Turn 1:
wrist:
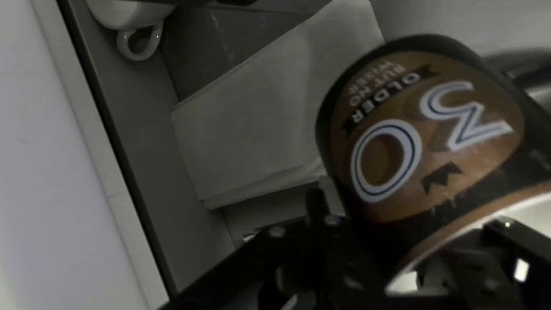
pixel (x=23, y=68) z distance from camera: 13.1cm
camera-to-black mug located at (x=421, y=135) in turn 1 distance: 12.3cm
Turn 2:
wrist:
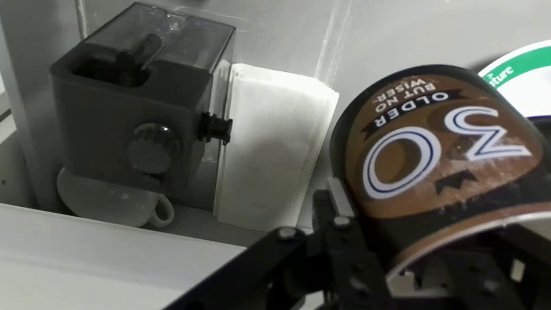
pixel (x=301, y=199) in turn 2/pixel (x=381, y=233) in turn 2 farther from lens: pixel (x=301, y=199) in turn 2
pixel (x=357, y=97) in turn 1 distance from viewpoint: 15.0cm
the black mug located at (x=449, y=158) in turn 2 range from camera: 12.1cm
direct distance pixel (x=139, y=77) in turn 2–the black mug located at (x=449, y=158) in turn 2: 18.2cm
